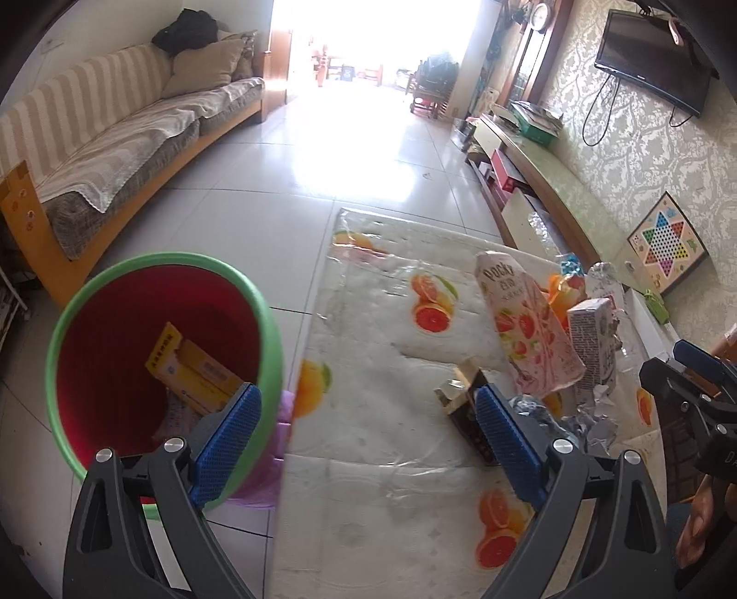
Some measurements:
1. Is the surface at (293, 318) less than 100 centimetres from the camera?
Yes
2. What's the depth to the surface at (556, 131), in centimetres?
118.5 centimetres
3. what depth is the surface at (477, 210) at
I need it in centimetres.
134.8 centimetres
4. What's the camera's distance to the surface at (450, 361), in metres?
0.255 metres
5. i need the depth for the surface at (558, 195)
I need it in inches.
30.4 inches
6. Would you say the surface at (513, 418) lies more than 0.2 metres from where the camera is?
No
